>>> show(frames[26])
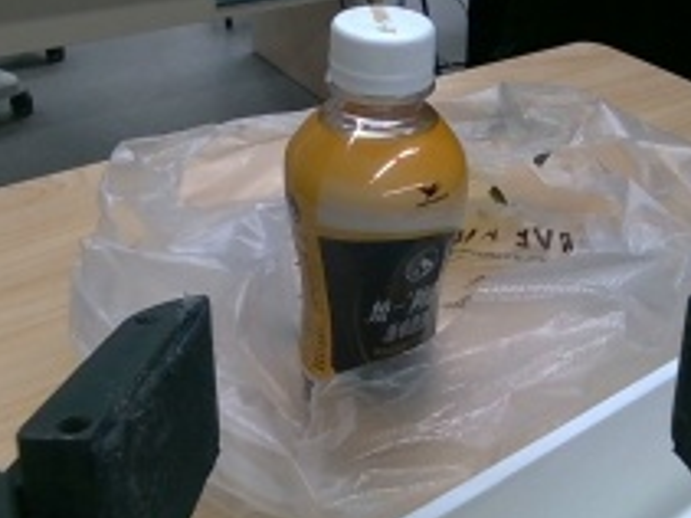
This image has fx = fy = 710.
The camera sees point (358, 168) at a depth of 20.6 centimetres.
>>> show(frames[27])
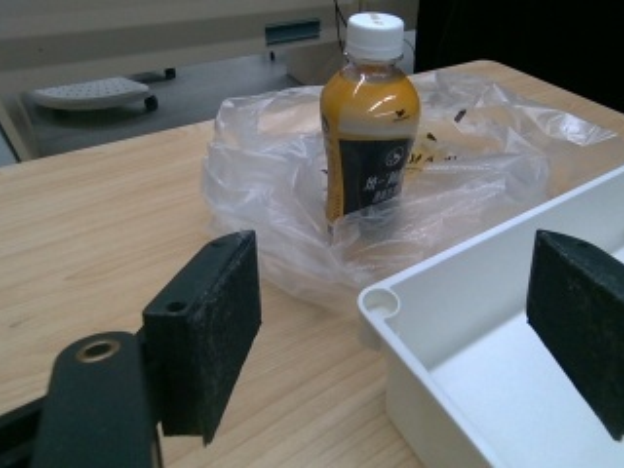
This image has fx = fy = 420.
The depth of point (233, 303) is 8.6 centimetres.
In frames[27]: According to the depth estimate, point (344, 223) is 23.1 centimetres from the camera.
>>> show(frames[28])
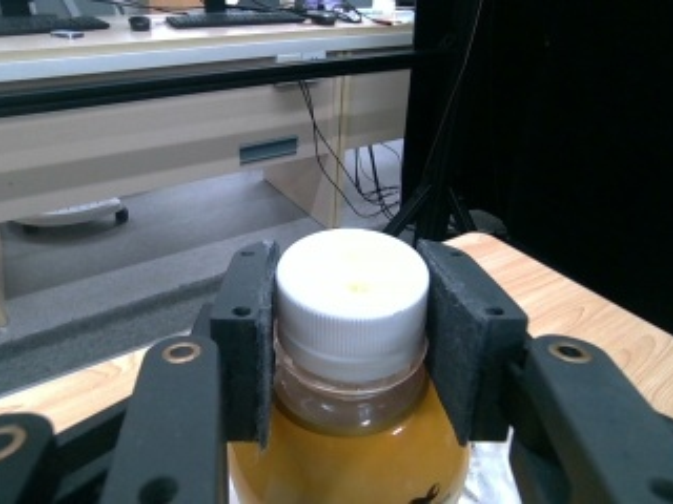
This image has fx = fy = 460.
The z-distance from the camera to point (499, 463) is 32.7 centimetres.
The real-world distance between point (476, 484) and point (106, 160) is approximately 124.6 centimetres.
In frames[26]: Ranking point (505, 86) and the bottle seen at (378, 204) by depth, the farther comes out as point (505, 86).
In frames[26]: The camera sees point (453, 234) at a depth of 22.7 centimetres.
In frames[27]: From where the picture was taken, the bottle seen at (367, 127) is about 22.7 centimetres away.
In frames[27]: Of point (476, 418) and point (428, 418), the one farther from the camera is point (476, 418).
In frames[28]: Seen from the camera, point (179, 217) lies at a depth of 185.0 centimetres.
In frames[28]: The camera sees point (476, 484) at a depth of 31.6 centimetres.
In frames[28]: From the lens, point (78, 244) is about 164.0 centimetres away.
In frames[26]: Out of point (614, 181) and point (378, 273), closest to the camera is point (378, 273).
